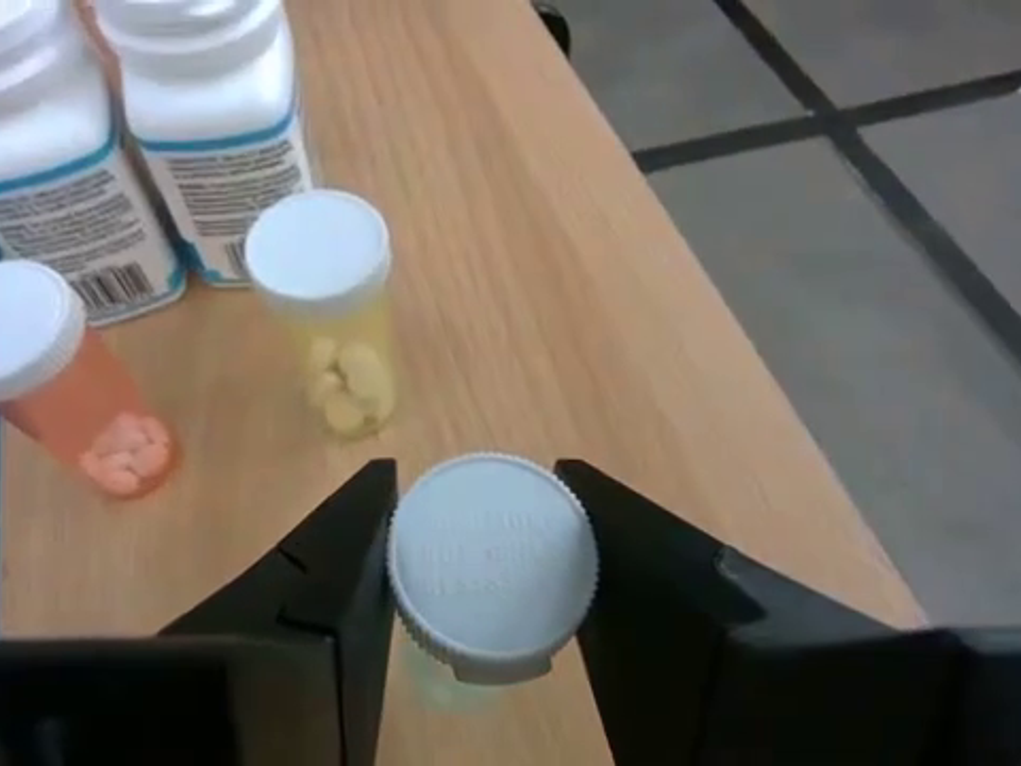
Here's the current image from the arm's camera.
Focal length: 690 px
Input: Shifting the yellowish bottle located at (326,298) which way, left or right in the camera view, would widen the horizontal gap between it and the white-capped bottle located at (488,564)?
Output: left
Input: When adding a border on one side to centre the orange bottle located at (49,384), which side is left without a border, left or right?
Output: right
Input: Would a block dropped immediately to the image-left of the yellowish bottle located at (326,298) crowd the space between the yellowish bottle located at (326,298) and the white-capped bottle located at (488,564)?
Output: no
